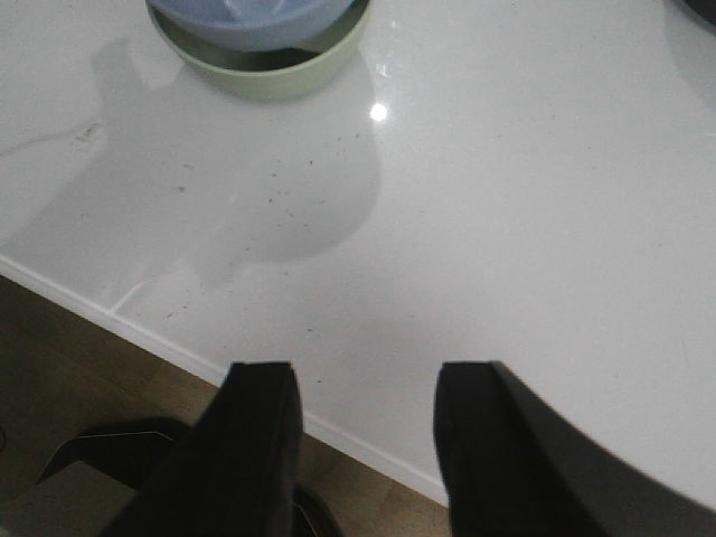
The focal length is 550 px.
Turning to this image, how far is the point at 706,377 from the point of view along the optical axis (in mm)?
300

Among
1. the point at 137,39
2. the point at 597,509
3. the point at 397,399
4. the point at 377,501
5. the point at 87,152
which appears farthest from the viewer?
the point at 377,501

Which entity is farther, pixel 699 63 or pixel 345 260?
pixel 699 63

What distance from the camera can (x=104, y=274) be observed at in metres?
0.323

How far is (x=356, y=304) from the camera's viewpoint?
316 millimetres

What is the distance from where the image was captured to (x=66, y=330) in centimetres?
107.5

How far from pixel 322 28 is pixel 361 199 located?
0.324ft

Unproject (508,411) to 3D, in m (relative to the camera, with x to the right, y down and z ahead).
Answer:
(0.026, 0.026, 0.094)

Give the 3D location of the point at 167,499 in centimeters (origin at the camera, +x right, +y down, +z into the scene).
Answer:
(-2.6, 3.4, 7.7)

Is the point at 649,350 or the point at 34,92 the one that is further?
the point at 34,92

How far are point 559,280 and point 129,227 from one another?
25.6cm

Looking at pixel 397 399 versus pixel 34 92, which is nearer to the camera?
pixel 397 399

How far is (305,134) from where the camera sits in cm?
35.3

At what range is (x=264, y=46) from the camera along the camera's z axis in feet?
0.979

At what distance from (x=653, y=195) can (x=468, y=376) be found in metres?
0.286

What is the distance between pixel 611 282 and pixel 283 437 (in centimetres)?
27.5

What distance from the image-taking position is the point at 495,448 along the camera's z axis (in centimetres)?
8.6

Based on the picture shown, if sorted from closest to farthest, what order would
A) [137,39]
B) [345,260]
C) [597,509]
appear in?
[597,509]
[345,260]
[137,39]

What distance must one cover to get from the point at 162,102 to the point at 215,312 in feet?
0.486

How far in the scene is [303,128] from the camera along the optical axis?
35.4 centimetres

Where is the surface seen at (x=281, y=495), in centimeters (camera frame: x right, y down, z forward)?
(-1.2, 3.9, 9.1)

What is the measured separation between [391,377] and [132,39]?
28.5 cm

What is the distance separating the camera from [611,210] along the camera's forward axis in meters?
0.333
